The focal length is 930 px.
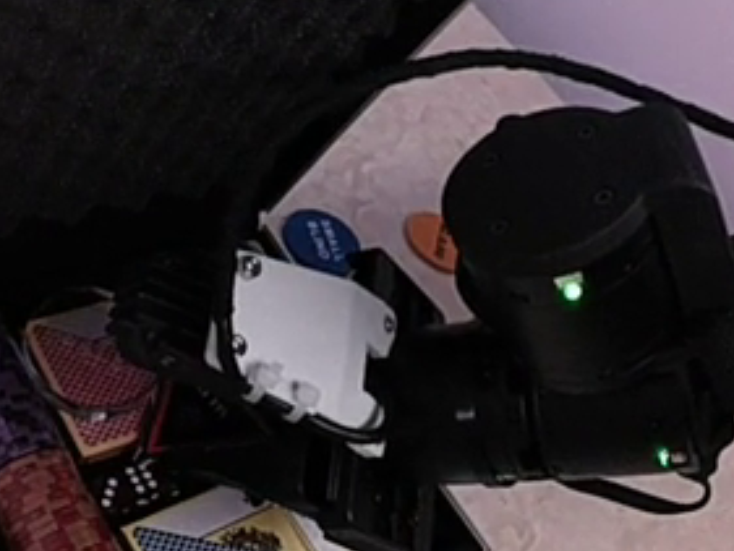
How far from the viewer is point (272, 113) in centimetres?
37.4

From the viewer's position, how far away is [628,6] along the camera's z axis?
832mm

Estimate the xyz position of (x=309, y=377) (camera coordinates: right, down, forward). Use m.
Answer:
(-0.017, 0.030, 0.272)

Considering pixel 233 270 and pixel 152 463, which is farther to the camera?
pixel 152 463

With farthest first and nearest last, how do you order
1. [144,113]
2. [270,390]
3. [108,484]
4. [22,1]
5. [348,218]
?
[348,218] > [108,484] > [144,113] > [270,390] > [22,1]

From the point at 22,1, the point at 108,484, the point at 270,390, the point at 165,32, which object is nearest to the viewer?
the point at 22,1

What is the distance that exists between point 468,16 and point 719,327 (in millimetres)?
663

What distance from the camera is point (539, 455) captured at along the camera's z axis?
0.945 feet

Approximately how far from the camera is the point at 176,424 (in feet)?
1.201

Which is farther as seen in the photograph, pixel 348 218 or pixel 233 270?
pixel 348 218

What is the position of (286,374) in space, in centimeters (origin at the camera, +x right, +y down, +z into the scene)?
(-2.3, 2.8, 26.5)

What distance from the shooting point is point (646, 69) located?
32.87 inches

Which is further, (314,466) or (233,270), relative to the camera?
(314,466)

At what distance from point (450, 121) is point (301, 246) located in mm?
247

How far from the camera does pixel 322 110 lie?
0.388 m

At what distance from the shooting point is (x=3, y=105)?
0.885 feet

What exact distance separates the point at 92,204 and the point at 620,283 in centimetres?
23.1

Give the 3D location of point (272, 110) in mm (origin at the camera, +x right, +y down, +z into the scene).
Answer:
(-39, -67, 374)

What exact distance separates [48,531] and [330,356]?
12.4cm

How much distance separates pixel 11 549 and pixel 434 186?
1.310ft

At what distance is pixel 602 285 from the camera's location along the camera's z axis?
0.734 ft

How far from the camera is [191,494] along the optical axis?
36.6 centimetres

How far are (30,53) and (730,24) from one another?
26.92 inches
